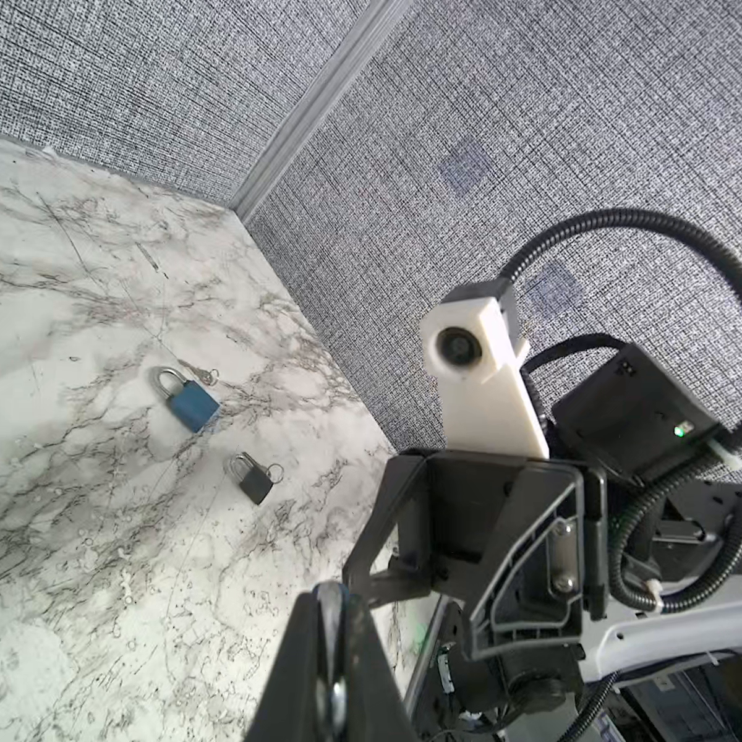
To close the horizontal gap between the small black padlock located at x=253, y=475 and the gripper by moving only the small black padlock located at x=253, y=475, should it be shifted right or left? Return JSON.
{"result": "right"}
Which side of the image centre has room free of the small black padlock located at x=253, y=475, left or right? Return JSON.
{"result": "right"}
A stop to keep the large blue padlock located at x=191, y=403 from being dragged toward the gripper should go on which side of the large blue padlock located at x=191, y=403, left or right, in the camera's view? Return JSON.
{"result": "right"}
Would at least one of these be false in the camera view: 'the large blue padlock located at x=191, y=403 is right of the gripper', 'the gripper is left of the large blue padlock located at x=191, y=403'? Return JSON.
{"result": "yes"}
